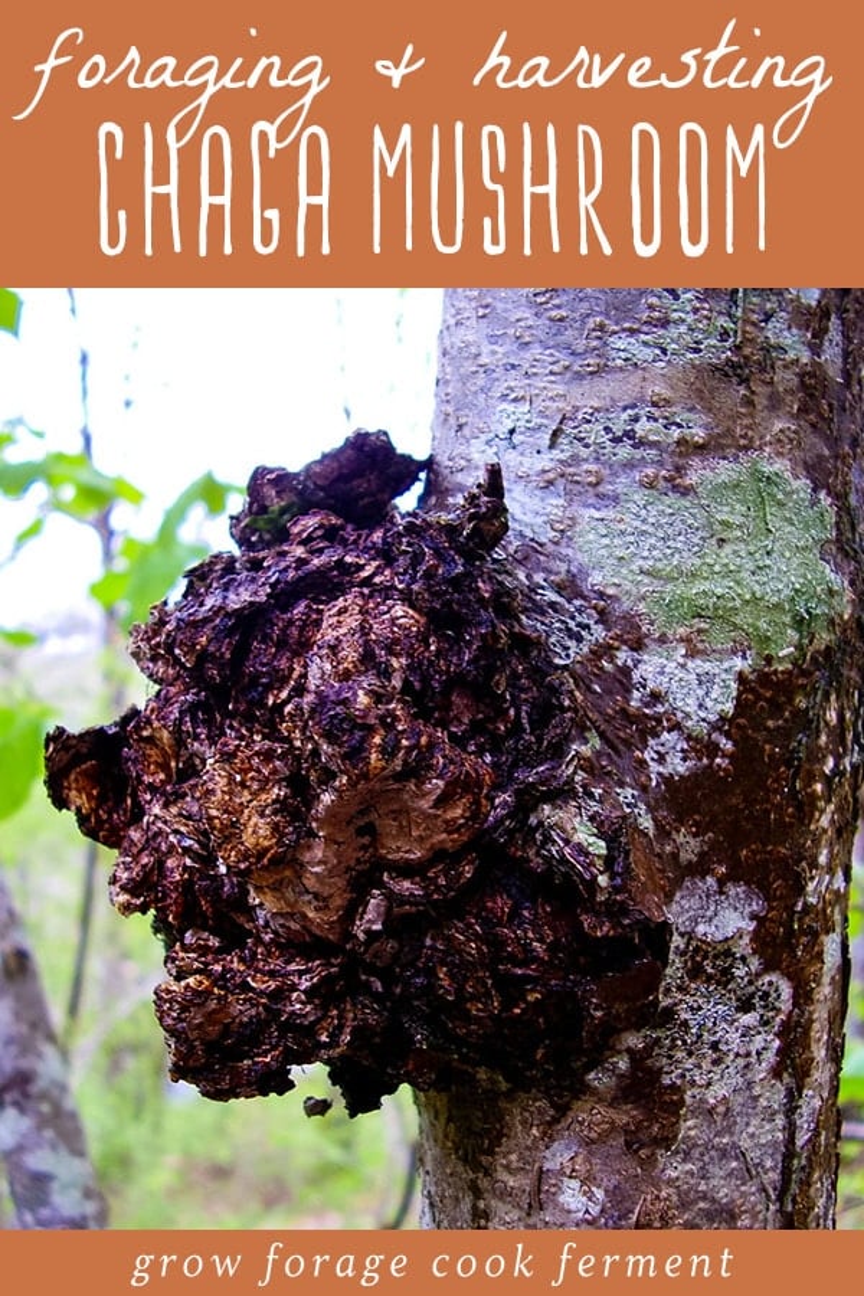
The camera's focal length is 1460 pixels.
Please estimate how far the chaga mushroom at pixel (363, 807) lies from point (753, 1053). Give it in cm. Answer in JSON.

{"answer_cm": 18.6}

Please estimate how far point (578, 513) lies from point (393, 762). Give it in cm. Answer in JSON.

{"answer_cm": 13.8}

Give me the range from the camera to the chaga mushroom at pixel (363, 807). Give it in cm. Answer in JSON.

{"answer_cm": 56.4}

